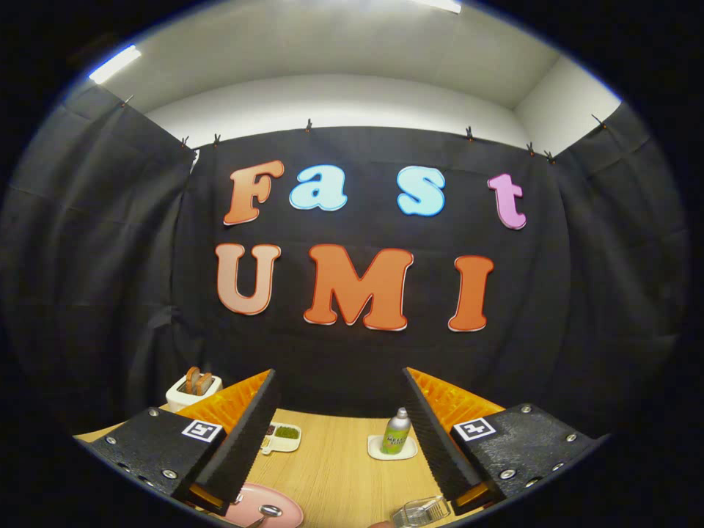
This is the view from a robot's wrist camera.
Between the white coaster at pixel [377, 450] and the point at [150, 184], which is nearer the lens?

white coaster at pixel [377, 450]

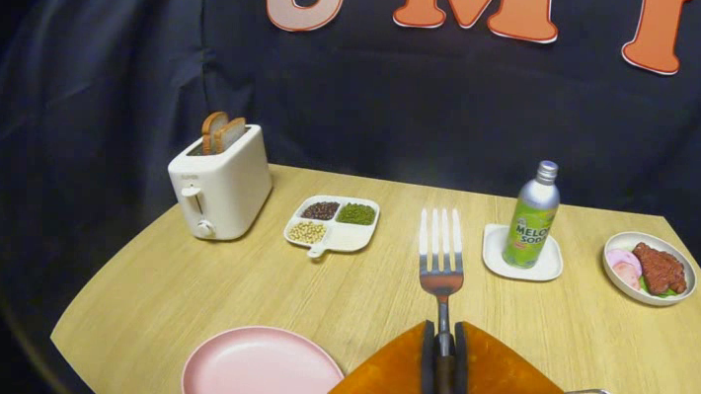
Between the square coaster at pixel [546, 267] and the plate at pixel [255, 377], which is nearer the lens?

plate

